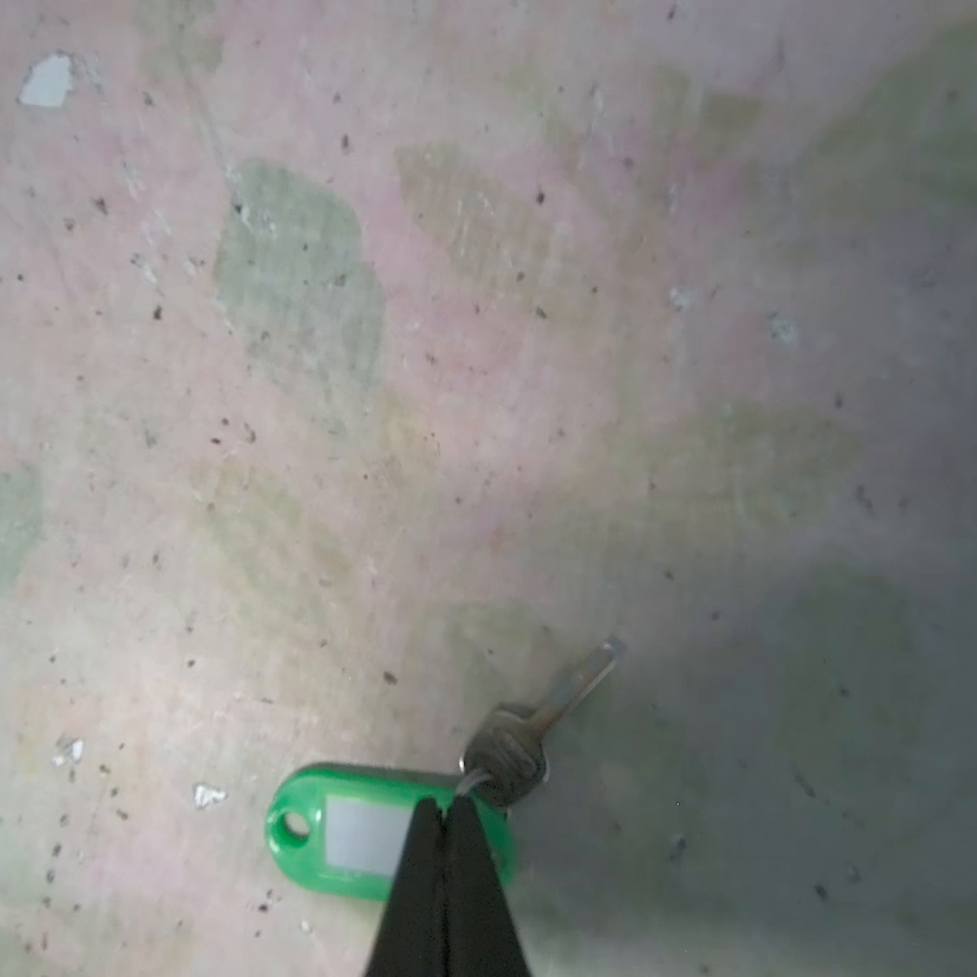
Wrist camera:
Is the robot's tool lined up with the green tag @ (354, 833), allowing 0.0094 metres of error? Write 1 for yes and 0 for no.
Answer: 0
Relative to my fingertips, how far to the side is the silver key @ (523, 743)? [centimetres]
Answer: right 1.7 centimetres
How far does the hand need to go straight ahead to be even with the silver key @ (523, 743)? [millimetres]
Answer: approx. 13 millimetres
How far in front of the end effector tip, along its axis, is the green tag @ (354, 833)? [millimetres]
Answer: approx. 8 millimetres
